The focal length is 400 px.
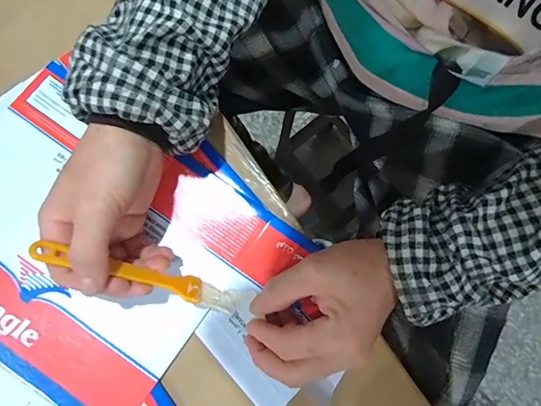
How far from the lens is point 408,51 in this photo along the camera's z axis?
35.3 cm

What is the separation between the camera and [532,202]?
0.26m

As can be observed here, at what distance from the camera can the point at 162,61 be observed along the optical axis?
27.2 cm

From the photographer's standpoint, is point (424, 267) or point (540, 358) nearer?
point (424, 267)

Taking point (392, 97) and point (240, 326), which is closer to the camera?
point (240, 326)

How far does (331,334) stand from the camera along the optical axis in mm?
249

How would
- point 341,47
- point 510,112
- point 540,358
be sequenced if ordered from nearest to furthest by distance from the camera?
point 510,112, point 341,47, point 540,358

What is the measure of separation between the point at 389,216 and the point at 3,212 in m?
0.29

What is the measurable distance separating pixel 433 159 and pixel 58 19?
1.282 feet

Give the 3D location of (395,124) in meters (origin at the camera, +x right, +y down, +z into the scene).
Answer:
(0.127, -0.080, 0.404)

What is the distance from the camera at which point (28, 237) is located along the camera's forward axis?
1.025ft

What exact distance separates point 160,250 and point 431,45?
0.26 m

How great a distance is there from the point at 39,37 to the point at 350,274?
1.209 feet

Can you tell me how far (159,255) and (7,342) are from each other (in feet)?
0.41

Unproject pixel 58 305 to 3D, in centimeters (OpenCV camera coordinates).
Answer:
(-16.0, 7.8, 30.5)

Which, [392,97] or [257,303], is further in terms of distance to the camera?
[392,97]

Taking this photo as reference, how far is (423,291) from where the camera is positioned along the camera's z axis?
256 millimetres

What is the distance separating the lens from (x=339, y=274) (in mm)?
262

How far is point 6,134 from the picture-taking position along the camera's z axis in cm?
33.1

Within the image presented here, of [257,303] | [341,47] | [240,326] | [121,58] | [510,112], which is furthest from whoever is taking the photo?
[341,47]

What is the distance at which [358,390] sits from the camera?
30.9cm

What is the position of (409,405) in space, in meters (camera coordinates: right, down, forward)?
(0.109, 0.158, 0.311)

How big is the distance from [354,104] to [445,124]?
9.2cm
